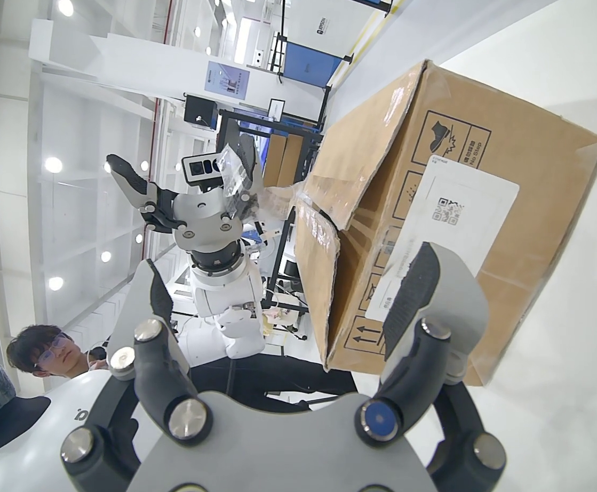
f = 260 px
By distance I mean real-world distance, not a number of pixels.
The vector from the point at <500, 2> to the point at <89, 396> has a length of 1986 mm.
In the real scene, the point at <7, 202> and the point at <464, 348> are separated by 4686 mm, point to point.
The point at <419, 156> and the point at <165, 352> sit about 178 mm from each other.
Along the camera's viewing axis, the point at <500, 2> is 1049 mm out.
